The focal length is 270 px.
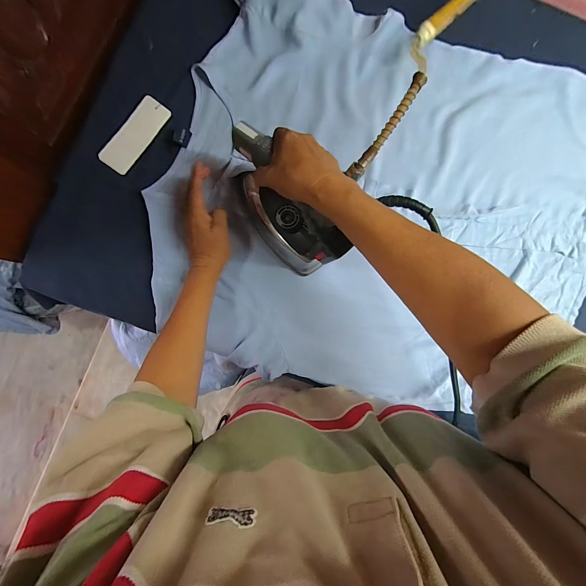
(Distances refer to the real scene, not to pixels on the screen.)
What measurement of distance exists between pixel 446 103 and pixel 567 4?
0.32 m

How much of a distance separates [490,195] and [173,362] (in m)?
0.55

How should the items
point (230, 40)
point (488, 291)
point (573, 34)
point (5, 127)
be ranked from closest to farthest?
point (488, 291) < point (5, 127) < point (230, 40) < point (573, 34)

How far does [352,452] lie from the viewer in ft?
0.75

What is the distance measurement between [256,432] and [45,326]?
108.6cm

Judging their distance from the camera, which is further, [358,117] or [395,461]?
[358,117]

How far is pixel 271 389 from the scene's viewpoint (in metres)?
0.50

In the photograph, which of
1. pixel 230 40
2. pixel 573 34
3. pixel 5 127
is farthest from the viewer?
pixel 573 34

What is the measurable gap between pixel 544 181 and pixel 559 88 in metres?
0.17

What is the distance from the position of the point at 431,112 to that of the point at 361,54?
149mm

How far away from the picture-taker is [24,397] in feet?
3.96

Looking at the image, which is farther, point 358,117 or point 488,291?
point 358,117

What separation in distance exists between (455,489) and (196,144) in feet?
1.65

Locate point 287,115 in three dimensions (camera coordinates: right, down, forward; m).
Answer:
(-0.009, -0.284, 0.435)

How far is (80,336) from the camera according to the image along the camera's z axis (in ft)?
4.02

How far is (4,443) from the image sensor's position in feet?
4.01

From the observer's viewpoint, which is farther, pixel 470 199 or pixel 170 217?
pixel 470 199

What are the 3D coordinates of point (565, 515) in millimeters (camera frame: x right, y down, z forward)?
(141, 115, 140)

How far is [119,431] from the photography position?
24.6 centimetres

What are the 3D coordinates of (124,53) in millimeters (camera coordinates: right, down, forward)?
(-262, -373, 425)

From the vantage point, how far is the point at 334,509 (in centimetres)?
17.9

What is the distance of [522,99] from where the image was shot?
0.46 meters

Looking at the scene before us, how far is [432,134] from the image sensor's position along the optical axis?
0.46m
